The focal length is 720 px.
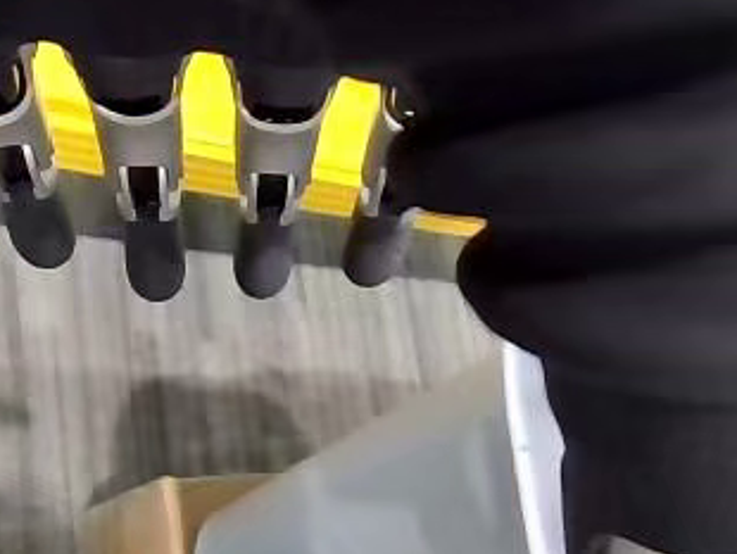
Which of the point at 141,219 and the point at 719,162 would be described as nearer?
the point at 719,162

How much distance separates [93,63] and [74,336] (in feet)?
1.722

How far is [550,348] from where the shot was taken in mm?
69

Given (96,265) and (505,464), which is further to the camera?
(96,265)

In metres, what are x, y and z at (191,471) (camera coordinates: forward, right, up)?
(0.613, -0.158, -0.173)

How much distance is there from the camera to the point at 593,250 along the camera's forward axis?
0.064 m

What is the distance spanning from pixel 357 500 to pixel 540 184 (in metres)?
0.208

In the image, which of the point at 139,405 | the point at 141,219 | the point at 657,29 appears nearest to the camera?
the point at 657,29

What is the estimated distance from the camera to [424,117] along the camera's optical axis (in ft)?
0.224

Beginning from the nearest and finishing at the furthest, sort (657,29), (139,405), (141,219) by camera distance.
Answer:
(657,29) < (141,219) < (139,405)

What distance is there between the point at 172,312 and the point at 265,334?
0.097 m

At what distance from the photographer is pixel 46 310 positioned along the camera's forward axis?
58.4 cm

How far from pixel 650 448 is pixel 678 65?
0.117 ft

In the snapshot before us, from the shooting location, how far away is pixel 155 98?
132 mm

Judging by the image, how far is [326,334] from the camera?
0.751m

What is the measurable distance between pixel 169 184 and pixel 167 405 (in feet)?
1.660

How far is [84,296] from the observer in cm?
60.9

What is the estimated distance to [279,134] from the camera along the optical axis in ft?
0.471

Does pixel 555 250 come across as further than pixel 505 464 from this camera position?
No

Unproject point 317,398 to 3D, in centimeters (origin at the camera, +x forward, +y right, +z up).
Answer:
(71.9, -5.2, -12.4)

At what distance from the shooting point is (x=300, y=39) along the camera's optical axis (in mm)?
74

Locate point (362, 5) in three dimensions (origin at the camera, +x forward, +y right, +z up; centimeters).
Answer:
(6.2, -0.1, 2.1)

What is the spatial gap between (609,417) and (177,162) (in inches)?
4.22
